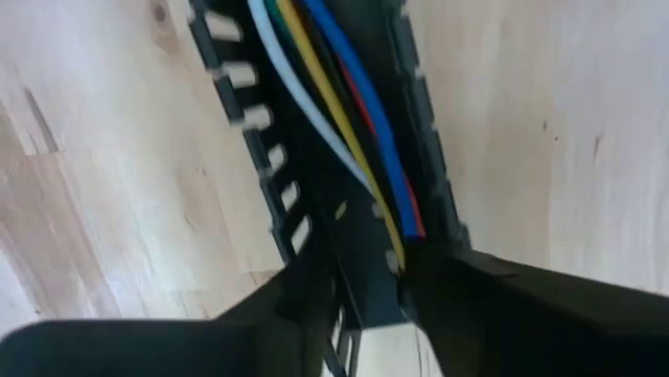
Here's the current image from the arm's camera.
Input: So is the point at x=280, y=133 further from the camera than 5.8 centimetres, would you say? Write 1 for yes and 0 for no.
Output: 1
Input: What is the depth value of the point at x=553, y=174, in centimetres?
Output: ~12.7 centimetres.
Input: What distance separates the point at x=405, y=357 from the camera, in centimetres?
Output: ~16.5 centimetres.
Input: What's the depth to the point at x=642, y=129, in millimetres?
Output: ~118 millimetres.
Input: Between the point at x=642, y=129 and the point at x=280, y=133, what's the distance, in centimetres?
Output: ~12.8 centimetres.
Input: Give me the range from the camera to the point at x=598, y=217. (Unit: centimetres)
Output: ~13.0 centimetres.
